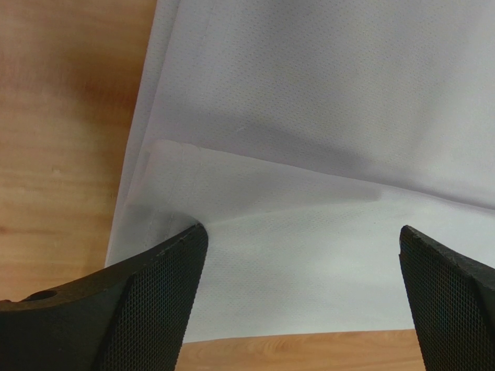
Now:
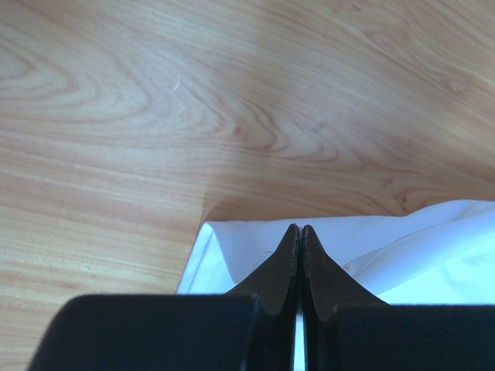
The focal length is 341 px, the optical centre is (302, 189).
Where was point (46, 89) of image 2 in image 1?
out of view
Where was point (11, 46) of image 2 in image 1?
out of view
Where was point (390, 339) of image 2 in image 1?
on the gripper
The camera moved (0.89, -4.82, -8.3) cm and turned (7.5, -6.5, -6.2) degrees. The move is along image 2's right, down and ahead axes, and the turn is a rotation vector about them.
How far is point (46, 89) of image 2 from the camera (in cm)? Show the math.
Same point in image 1: out of view, so can't triangulate
Estimated depth ≈ 15.2 cm
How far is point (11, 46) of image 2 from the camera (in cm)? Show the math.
Same point in image 1: out of view, so can't triangulate
Estimated depth ≈ 14.2 cm
